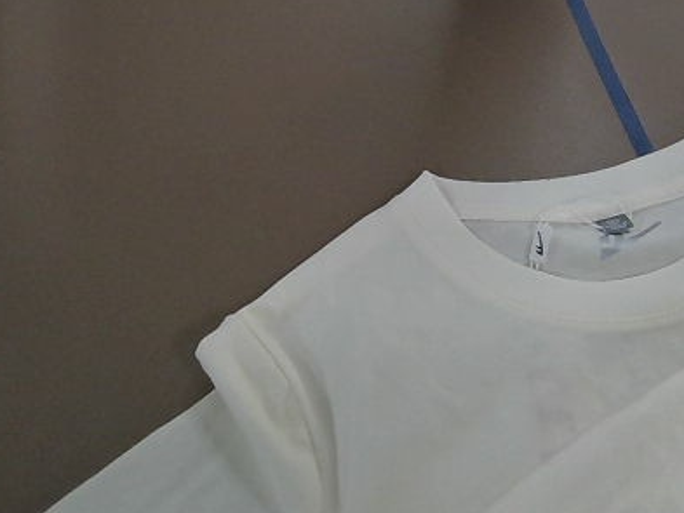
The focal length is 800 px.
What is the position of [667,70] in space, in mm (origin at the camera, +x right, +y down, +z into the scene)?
(184, -105, 450)

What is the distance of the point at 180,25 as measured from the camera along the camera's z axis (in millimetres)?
474

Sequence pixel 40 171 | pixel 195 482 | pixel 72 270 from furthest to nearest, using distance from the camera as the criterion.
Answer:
1. pixel 40 171
2. pixel 72 270
3. pixel 195 482

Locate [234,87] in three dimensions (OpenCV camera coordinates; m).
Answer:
(-0.061, -0.096, 0.450)

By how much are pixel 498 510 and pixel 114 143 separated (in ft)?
0.882

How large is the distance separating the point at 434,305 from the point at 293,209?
3.48 inches

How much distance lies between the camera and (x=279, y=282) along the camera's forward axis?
15.40 inches

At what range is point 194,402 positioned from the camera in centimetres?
36.7

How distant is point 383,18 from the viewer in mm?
473

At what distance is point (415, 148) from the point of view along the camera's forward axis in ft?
1.408

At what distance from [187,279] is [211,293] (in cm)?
1.5

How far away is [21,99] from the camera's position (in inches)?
17.68

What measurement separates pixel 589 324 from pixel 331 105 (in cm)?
18.0

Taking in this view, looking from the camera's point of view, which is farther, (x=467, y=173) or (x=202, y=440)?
(x=467, y=173)

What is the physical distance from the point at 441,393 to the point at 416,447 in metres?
0.027

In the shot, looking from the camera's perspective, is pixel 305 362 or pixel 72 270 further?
pixel 72 270

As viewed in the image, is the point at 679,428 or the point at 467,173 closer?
the point at 679,428

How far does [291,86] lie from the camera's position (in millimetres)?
450

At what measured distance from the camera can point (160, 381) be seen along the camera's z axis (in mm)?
372

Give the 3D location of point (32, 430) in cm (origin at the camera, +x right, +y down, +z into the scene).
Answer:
(-13.8, 7.7, 36.3)

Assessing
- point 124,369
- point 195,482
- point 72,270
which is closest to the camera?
point 195,482

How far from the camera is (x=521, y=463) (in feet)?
1.140

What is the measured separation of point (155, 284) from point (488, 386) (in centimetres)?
16.6
